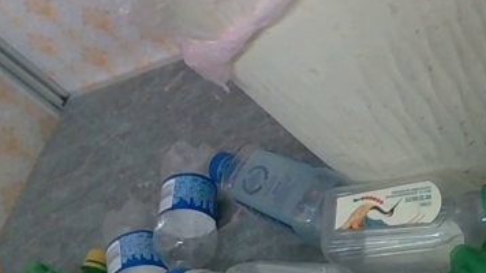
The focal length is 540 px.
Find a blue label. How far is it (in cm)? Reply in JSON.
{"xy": [129, 251], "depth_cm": 50.3}
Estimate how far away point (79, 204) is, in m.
0.708
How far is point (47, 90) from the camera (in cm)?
96.5
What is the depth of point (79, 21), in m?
0.843
